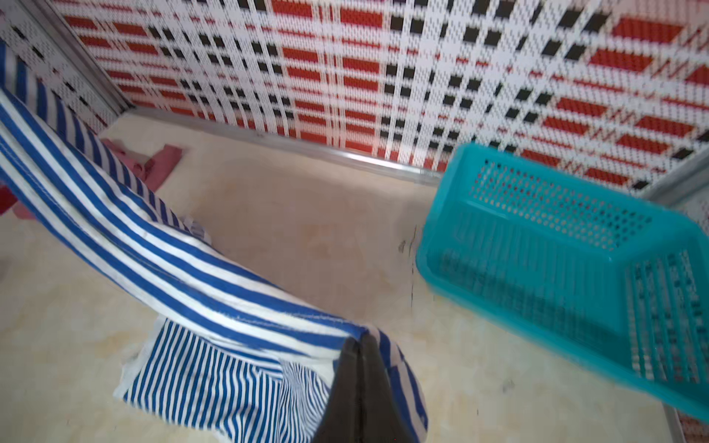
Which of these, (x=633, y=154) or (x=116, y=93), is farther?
(x=116, y=93)

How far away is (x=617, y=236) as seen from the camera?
0.416 m

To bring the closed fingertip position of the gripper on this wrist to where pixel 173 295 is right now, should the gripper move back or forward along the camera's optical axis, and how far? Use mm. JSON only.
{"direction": "forward", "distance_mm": 42}

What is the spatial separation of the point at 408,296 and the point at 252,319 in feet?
1.050

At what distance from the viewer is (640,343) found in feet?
1.141

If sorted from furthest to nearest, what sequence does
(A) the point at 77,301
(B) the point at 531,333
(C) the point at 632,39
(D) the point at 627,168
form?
1. (D) the point at 627,168
2. (A) the point at 77,301
3. (C) the point at 632,39
4. (B) the point at 531,333

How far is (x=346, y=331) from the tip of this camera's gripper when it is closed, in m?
0.010

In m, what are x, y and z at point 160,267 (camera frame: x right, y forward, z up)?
(-0.110, 0.140, -0.026)

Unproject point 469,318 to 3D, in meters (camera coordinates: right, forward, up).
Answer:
(0.178, 0.388, -0.145)

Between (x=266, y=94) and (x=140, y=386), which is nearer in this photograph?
(x=140, y=386)

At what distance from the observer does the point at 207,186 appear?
51.6cm

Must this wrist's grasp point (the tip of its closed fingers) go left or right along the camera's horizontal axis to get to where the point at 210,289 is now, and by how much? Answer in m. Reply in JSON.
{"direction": "left", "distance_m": 0.078}

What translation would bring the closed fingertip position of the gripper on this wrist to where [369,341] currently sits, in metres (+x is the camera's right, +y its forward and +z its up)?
(0.004, -0.004, 0.009)

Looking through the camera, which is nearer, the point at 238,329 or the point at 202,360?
the point at 238,329

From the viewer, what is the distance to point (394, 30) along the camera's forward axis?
37.7cm

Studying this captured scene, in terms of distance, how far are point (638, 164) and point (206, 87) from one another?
0.849 m

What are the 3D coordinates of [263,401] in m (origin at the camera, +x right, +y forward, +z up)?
(-0.118, 0.318, -0.218)

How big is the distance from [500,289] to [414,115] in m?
0.324

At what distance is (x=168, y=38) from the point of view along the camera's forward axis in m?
0.489

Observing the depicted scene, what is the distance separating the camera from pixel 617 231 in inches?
16.12

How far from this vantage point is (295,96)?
516 millimetres

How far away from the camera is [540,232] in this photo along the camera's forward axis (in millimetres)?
461

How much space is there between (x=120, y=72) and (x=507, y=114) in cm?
85.6

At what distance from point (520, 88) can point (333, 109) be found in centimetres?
32.8

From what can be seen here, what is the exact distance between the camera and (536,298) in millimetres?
398

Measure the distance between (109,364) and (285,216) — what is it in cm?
31.4

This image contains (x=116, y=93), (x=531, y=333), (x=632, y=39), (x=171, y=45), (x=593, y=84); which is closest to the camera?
(x=531, y=333)
